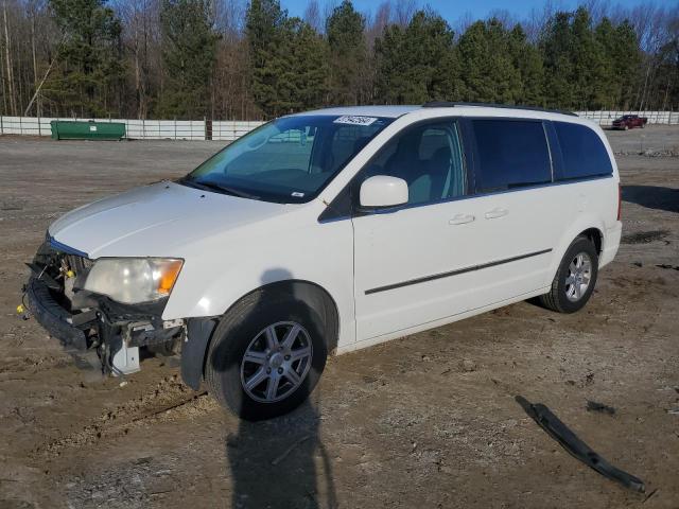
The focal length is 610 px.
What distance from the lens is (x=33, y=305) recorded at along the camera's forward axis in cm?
371

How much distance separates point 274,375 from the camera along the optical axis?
363 centimetres

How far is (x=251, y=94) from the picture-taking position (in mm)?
57188

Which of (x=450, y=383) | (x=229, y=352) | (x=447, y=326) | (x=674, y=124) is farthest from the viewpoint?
(x=674, y=124)

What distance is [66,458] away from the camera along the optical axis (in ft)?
10.6

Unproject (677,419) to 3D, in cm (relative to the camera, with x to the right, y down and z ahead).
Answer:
(213, 104, 387)

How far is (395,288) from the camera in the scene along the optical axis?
4.07 m

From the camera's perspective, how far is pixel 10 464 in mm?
3162

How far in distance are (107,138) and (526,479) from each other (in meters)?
38.1

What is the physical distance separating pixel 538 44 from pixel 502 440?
83784mm

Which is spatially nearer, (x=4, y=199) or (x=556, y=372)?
(x=556, y=372)

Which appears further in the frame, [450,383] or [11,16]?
[11,16]

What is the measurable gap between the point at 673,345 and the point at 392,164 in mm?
2973

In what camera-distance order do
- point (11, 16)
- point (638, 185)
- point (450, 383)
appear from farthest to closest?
point (11, 16) → point (638, 185) → point (450, 383)

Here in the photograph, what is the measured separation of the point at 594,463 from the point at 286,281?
6.40 feet

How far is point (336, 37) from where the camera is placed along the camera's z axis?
66.5 meters

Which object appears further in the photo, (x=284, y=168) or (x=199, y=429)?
(x=284, y=168)

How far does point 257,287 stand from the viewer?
342cm

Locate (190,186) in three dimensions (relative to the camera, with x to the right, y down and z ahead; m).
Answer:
(-1.06, -0.49, 4.39)

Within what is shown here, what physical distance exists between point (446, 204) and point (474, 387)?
4.22 feet

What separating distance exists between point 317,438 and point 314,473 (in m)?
0.34

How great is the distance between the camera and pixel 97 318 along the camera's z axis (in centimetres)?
331

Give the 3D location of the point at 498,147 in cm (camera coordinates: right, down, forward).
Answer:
(124, -83, 479)
